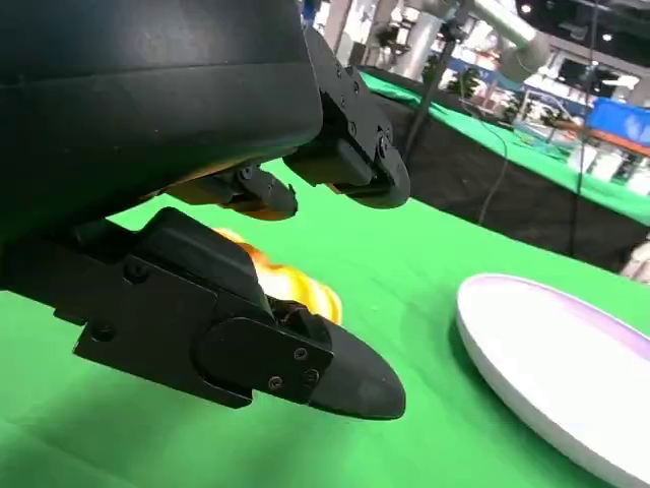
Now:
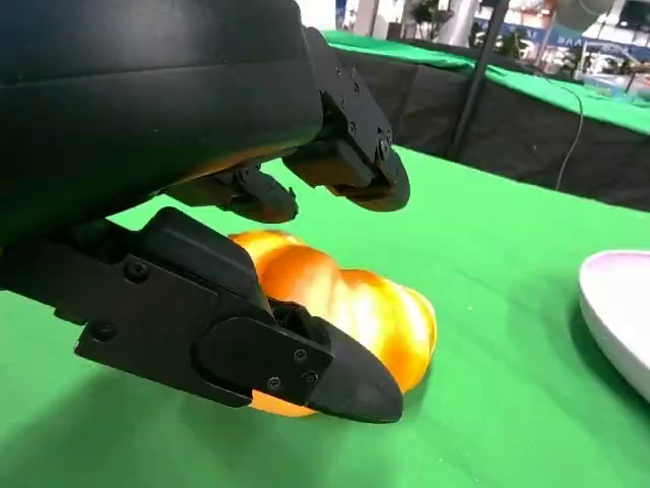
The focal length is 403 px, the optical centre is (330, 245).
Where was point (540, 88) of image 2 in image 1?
[474, 130]
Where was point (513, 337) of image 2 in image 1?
[403, 332]
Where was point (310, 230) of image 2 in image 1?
[251, 233]
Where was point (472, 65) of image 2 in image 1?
[418, 101]
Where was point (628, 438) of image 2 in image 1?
[468, 407]
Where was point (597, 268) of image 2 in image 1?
[477, 286]
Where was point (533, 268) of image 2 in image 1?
[433, 283]
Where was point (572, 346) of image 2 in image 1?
[447, 343]
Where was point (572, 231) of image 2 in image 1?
[474, 257]
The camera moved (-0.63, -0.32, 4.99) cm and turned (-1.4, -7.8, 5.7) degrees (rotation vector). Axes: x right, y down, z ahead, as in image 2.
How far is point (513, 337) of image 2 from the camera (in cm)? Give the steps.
In image 1: (403, 332)
Lens distortion: small
Without the rotation = (403, 332) rotated by (1.4, 7.8, -5.7) degrees = (469, 314)
Parallax in x = 469 - 513 = -44 px
Pixels from centre = 469 - 330 = 139 px
Depth = (focal length * move right - pixels from centre * move ahead) / parallax = (403 * (-0.63) - 139 * 4.99) / (-44) = (-253.89 - 693.61) / (-44) = -947.5 / (-44) = 21.5 cm
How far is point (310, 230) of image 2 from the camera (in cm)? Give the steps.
In image 1: (251, 233)
Lens distortion: small
Without the rotation = (251, 233) rotated by (1.4, 7.8, -5.7) degrees = (305, 229)
Parallax in x = 305 - 310 = -5 px, too small to triangulate
Depth by eye ≈ 28.7 cm
